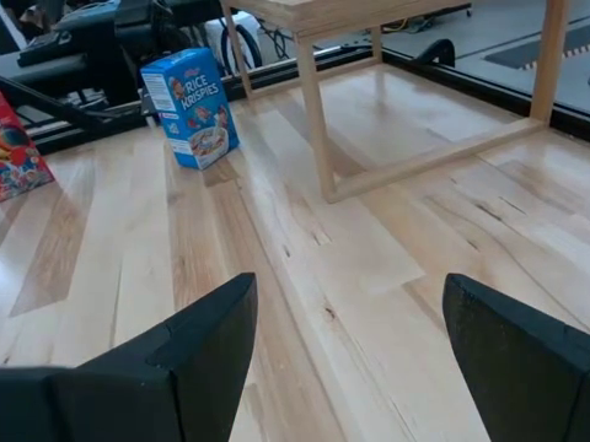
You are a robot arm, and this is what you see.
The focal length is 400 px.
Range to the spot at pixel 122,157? 587 millimetres
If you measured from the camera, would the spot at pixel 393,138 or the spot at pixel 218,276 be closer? The spot at pixel 218,276
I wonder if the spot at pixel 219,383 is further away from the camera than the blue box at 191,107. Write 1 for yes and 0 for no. 0
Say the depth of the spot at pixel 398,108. 536 millimetres
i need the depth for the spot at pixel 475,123 456 millimetres
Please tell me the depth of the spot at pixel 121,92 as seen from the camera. 1073 millimetres
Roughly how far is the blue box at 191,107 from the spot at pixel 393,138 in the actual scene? 238 millimetres
